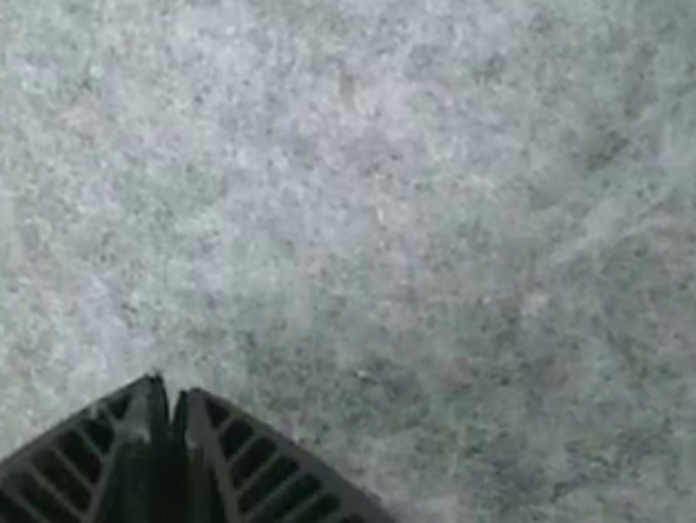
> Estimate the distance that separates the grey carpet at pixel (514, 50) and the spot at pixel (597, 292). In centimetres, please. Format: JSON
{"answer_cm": 4.2}
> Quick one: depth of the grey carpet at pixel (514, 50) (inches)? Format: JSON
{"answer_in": 6.6}
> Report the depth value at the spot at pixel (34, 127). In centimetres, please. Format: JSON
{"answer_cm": 15.8}
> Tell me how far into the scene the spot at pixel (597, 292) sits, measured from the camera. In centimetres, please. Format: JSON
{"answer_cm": 16.1}
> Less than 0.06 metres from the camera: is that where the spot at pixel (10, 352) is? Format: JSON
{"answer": false}
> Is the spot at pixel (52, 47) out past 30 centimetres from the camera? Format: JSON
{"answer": false}
